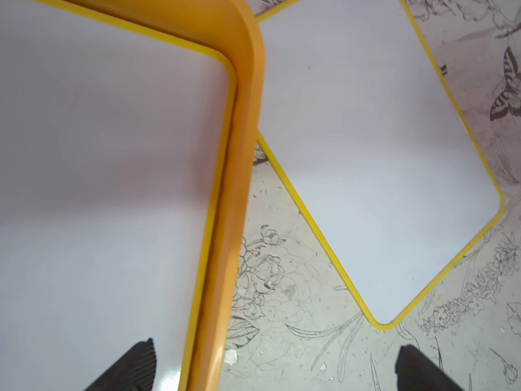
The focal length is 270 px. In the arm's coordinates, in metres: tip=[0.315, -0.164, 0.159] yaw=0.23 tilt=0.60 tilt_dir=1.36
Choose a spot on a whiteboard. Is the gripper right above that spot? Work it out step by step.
Whiteboard: at (369, 142)
Spot straight below the gripper: (230, 279)
Offset right in the image: about 0.138 m
Offset up in the image: about 0.120 m
Image right, in the arm's axes = (cos(yaw), sin(yaw)) = (cos(0.23), sin(0.23)) = (0.974, 0.228)
Image up, in the arm's axes = (-sin(yaw), cos(yaw)) = (-0.228, 0.974)
Move = offset right * image right + offset up * image up = 0.138 * (0.974, 0.228) + 0.120 * (-0.228, 0.974) = (0.107, 0.148) m
New position = tip + move = (0.315, -0.164) + (0.107, 0.148) = (0.422, -0.016) m
Distance to move = sqrt(0.107^2 + 0.148^2) = 0.183 m
Lined up (within 0.02 m)? 0.183 >= 0.02, so no
